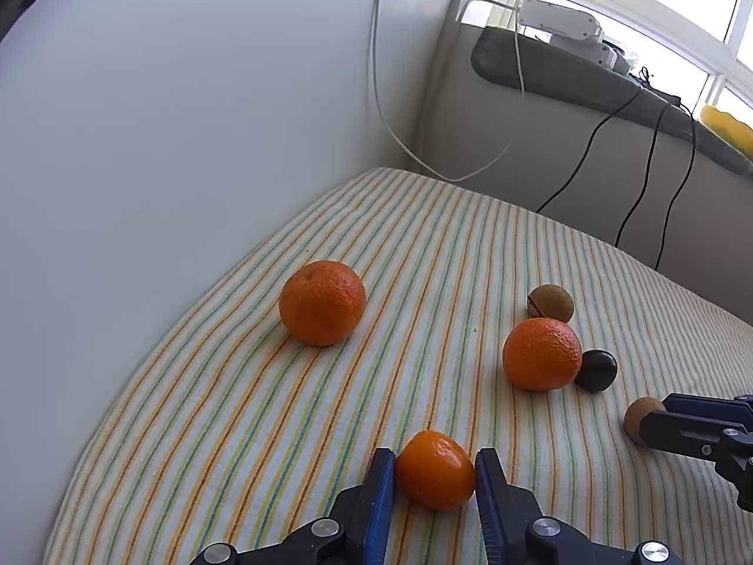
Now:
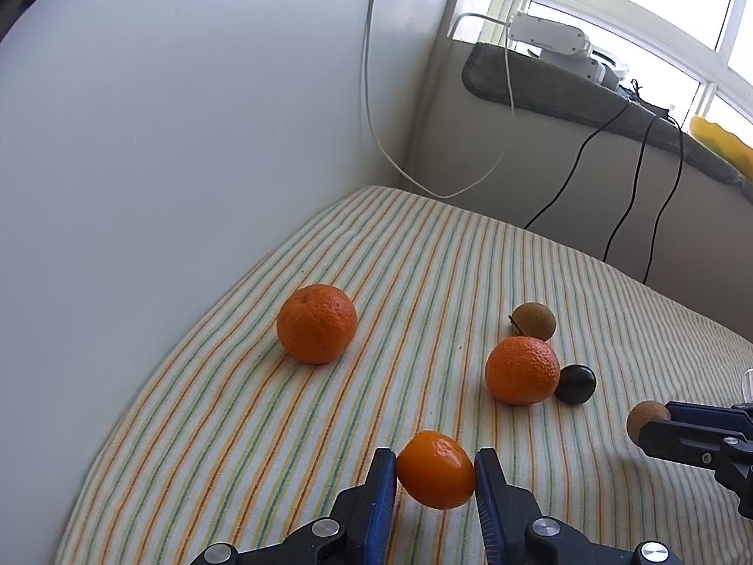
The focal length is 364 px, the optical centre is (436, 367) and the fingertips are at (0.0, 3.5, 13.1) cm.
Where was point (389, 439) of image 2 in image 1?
[400, 428]
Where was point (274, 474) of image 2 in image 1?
[274, 466]
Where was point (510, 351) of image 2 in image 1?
[531, 332]
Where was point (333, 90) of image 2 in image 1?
[341, 68]
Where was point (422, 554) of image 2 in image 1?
[437, 552]
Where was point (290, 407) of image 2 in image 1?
[293, 392]
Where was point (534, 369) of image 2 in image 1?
[556, 352]
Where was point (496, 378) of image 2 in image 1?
[515, 362]
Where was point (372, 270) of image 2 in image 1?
[381, 250]
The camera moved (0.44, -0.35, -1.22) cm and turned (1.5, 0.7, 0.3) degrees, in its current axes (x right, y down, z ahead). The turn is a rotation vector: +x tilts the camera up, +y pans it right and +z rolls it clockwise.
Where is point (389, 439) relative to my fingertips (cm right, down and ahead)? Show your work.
In image 1: (400, 428)
Lens distortion: small
With the camera's turn undone = (400, 428) rotated by (-1.5, -0.7, -0.3) degrees = (396, 438)
Parallax in x = 396 - 389 = 7 px, too small to triangulate
Depth by eye ~ 15.3 cm
Right of the camera = (x - centre x) * depth / focal length = (389 - 436) * 15.3 / 364 = -2.0 cm
Down from the camera = (y - centre y) * depth / focal length = (439 - 367) * 15.3 / 364 = 3.0 cm
Offset = (right, down, depth) - fingertips = (-2.0, 3.0, 15.3) - (0.0, 3.5, 13.1) = (-2.0, -0.5, 2.2) cm
If I closed now, would that point be between the fingertips? no
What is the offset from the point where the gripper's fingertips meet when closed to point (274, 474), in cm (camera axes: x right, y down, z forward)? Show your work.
In image 1: (274, 466)
Lens distortion: too large to triangulate
Depth by eye ~ 12.8 cm
Right of the camera ~ -6.3 cm
Down from the camera ~ 4.2 cm
Offset = (right, down, depth) - fingertips = (-6.3, 4.2, 12.8) - (0.0, 3.5, 13.1) = (-6.3, 0.7, -0.3) cm
If I closed now, would that point be between the fingertips? no
